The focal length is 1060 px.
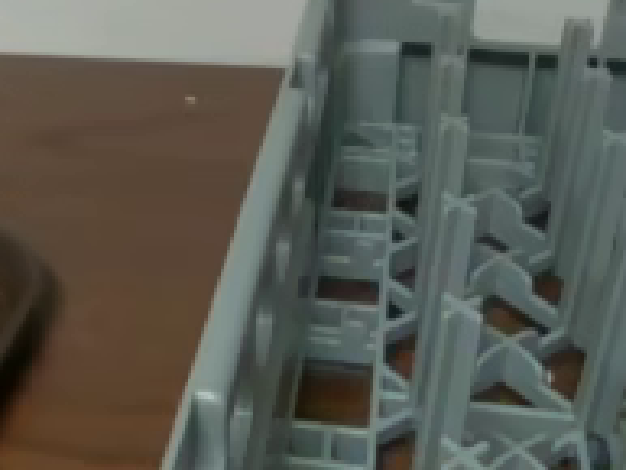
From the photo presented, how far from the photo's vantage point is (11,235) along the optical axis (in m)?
0.43

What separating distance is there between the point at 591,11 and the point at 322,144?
151 millimetres

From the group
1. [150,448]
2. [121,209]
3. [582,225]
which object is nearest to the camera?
[150,448]

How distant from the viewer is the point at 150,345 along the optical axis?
1.277 ft

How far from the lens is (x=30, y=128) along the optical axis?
53.2 cm

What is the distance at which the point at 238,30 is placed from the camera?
0.60 m

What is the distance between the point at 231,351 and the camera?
225 mm

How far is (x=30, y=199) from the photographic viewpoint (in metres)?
0.47

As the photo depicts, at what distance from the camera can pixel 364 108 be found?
1.615 feet

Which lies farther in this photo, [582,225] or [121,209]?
[121,209]

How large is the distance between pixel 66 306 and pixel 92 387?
51mm

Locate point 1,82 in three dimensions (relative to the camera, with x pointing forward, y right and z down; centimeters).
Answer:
(57.6, -17.5, -8.5)

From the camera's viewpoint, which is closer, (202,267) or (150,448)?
(150,448)

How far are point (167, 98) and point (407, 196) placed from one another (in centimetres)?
16.8

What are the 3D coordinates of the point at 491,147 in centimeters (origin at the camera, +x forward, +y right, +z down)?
(49.4, 8.1, -4.1)

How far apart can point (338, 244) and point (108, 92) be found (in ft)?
0.68

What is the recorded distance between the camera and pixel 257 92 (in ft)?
1.92

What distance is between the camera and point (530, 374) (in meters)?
0.37

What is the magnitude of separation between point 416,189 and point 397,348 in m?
0.11

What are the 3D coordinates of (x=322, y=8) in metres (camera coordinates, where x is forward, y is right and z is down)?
(0.414, 0.003, -0.089)

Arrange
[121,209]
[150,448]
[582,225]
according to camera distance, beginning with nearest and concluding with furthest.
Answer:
1. [150,448]
2. [582,225]
3. [121,209]

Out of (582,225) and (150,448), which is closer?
(150,448)

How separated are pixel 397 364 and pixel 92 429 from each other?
0.356ft
